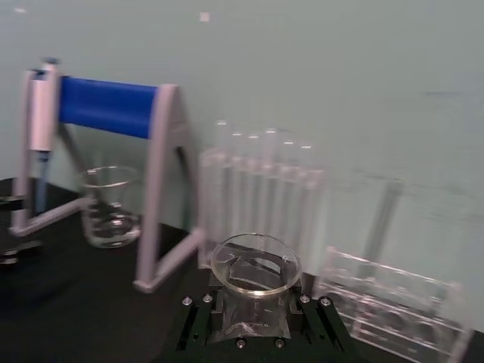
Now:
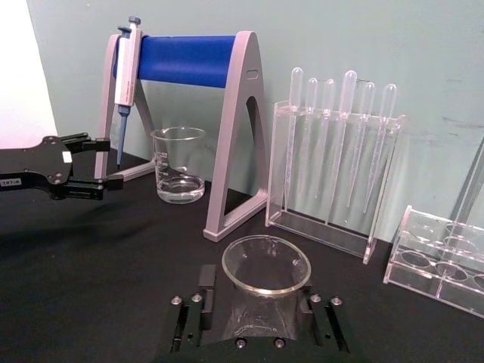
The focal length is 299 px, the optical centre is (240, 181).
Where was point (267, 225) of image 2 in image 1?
[200, 268]
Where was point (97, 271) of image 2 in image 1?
[10, 348]
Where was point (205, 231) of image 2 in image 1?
[136, 283]
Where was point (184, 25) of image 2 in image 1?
[110, 61]
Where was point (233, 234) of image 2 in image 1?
[168, 282]
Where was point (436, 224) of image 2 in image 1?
[353, 263]
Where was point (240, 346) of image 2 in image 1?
on the gripper
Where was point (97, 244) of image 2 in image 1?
[14, 311]
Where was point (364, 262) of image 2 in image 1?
hidden
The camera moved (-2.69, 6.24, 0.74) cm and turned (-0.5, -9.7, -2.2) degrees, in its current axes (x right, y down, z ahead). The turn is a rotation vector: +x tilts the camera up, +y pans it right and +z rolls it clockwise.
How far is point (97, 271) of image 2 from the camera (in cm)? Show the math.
Match in image 1: (10, 348)
Lens distortion: small
Corrected for the turn = (10, 348) rotated by (0.5, 9.7, 2.2) degrees = (77, 320)
Parallax in y = 320 − 271 = 49 px
Pixels from centre = 320 − 181 = 139 px
Depth = (focal length × move down − pixels from centre × move ahead) / parallax = (299 × 6.24 − 139 × 0.74) / 49 = (1865.76 − 102.86) / 49 = 1762.9 / 49 = 36.0 cm
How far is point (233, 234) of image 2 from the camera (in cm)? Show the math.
Match in image 1: (168, 282)
Lens distortion: small
Corrected for the turn = (168, 282) rotated by (0.5, 9.7, 2.2) degrees = (216, 275)
Parallax in y = 275 − 234 = 41 px
Pixels from centre = 275 − 181 = 94 px
Depth = (focal length × move down − pixels from centre × move ahead) / parallax = (299 × 6.24 − 94 × 0.74) / 41 = (1865.76 − 69.56) / 41 = 1796.2 / 41 = 43.8 cm
